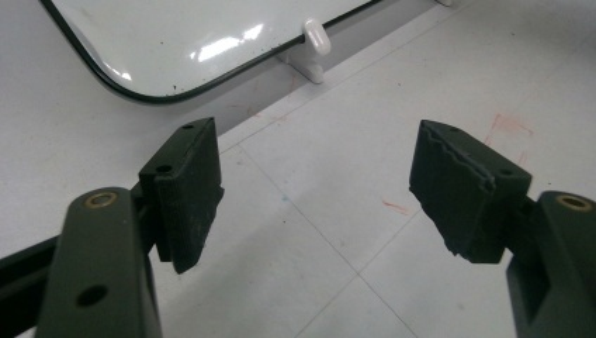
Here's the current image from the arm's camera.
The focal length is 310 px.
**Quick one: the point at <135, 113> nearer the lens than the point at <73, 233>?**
no

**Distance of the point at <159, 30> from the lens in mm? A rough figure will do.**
139

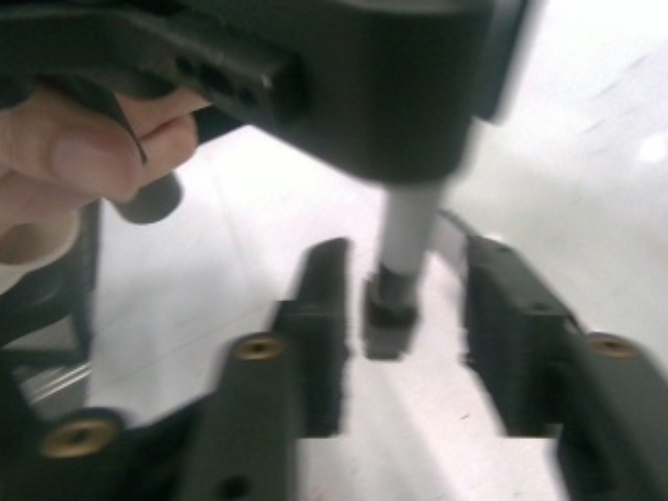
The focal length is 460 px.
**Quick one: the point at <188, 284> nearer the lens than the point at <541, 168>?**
no

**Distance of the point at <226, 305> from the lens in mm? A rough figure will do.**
281

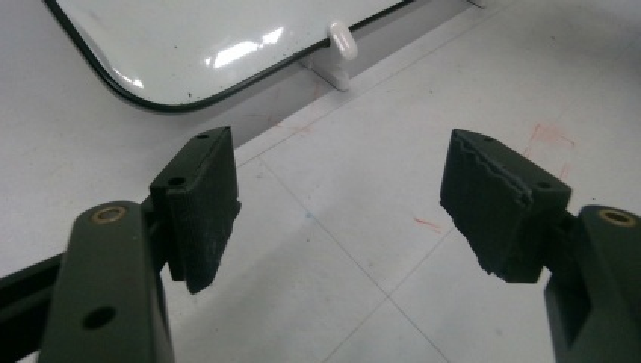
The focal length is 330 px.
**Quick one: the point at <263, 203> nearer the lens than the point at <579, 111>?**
yes

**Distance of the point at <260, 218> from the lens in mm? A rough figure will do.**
151

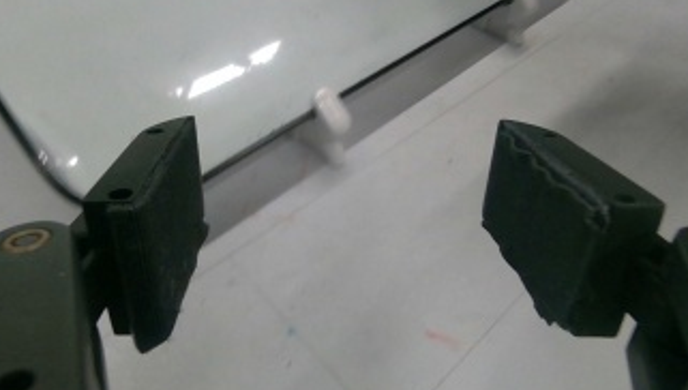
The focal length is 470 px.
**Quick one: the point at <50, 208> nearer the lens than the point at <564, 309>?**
no

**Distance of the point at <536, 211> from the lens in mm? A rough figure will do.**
94

